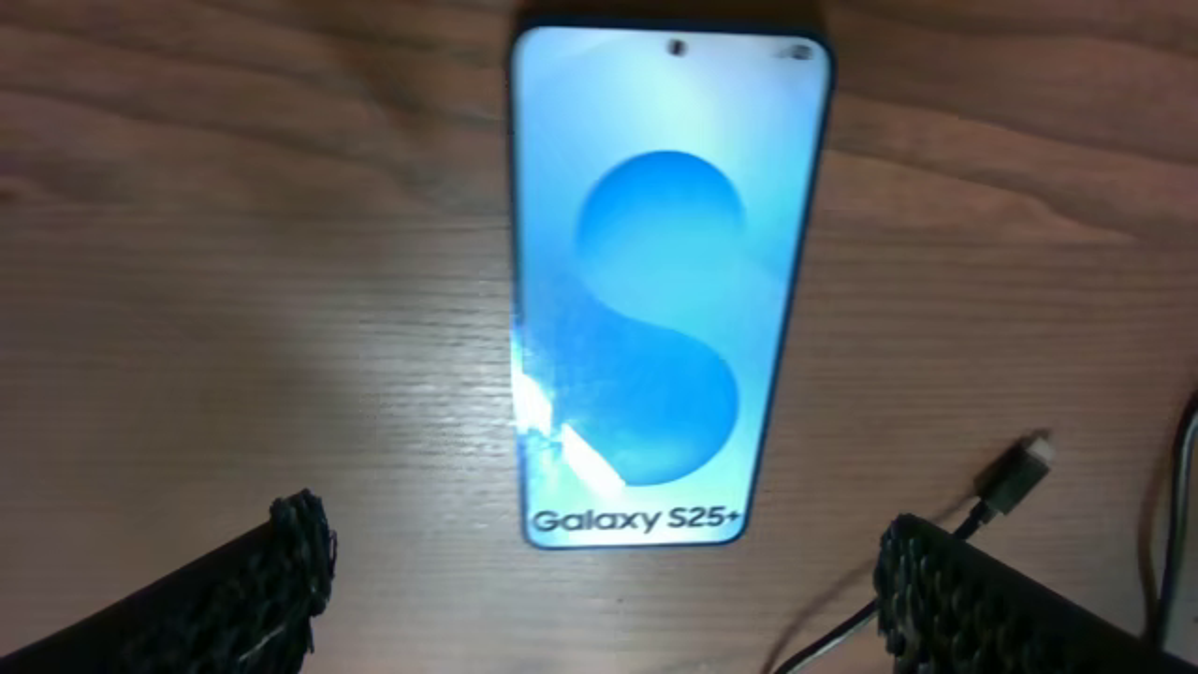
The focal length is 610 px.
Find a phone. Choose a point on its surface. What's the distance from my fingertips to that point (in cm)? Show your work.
Where the fingertips would meet: pixel (597, 553), depth ≈ 9.5 cm
Phone: pixel (667, 111), depth ≈ 14.0 cm
Ahead = object depth − fingertip depth = 14.0 − 9.5 = 4.5 cm
Right of the fingertips ≈ 1.6 cm
Down from the fingertips ≈ -8.6 cm
Total distance = √(ahead² + right² + down²) = √(4.5² + 1.6² + (-8.6)²) = 9.8 cm
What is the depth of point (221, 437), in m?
0.18
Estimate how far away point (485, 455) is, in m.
0.19
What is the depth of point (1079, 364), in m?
0.20
